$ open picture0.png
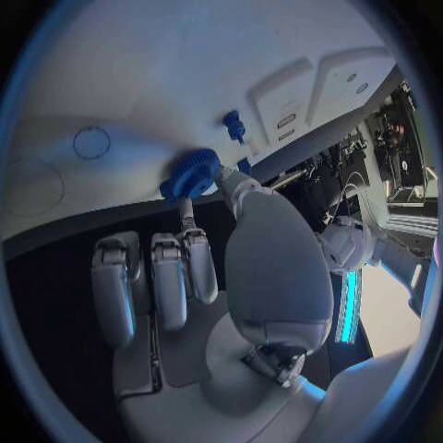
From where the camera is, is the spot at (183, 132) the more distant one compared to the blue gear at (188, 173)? Nope
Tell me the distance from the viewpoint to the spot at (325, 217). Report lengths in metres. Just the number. 1.629
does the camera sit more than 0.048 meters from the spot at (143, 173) Yep
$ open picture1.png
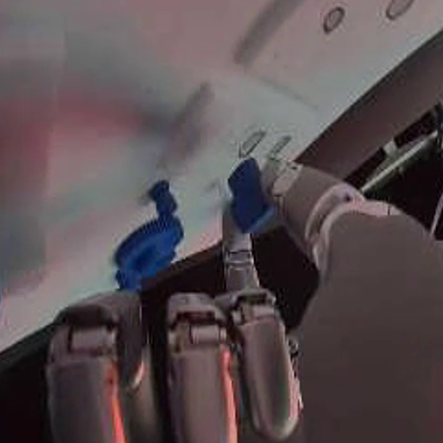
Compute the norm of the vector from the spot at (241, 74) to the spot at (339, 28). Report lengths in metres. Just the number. 0.056
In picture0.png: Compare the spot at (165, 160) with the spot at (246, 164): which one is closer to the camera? spot at (165, 160)
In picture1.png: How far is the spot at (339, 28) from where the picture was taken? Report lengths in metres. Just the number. 0.110
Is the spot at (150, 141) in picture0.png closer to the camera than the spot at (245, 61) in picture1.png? Yep
